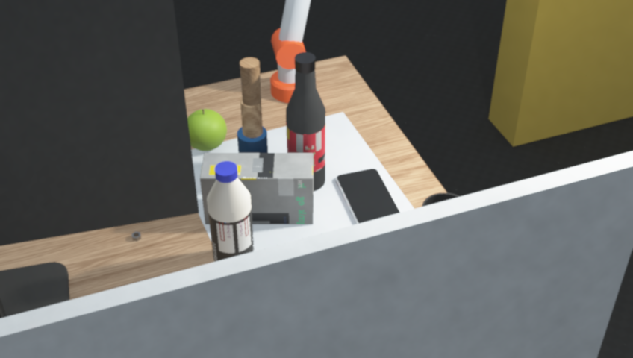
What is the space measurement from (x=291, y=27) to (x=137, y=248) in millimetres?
462

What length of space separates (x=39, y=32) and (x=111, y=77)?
3.70 inches

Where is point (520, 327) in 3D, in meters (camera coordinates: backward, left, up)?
(-0.992, -0.230, -0.168)

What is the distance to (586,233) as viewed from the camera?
3.030 feet

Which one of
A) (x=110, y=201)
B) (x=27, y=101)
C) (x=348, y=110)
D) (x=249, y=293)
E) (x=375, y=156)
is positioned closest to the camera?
(x=249, y=293)

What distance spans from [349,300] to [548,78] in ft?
6.578

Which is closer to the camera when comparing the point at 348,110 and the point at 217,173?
the point at 217,173

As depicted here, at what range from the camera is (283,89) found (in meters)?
1.551

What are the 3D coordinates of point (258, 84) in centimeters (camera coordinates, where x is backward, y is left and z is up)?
(-128.9, 8.5, 13.8)

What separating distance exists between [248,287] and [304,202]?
521 millimetres

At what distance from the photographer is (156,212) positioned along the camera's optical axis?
3.730 ft

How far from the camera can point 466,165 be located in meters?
2.761

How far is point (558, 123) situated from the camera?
9.302 ft

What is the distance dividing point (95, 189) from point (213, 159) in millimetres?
251

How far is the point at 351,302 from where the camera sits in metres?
0.854

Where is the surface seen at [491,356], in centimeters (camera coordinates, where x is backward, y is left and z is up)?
(-100.7, -20.0, -20.3)

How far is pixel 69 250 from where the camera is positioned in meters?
1.294

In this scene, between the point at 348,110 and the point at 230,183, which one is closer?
the point at 230,183

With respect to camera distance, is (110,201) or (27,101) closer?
(27,101)

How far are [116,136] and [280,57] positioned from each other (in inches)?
20.47

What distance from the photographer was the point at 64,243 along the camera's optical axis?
1.304 metres

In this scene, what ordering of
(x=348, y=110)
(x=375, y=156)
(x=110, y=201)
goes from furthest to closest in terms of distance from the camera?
1. (x=348, y=110)
2. (x=375, y=156)
3. (x=110, y=201)

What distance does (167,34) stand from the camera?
0.976 metres
